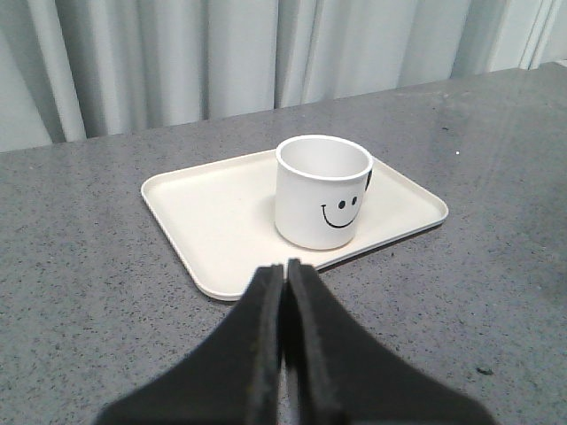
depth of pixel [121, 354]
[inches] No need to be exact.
approx. 12 inches

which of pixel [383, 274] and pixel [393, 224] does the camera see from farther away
pixel [393, 224]

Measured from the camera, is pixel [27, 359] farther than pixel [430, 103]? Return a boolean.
false

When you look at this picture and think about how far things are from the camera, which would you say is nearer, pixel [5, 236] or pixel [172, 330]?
pixel [172, 330]

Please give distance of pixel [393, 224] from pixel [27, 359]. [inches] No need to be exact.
approx. 14 inches

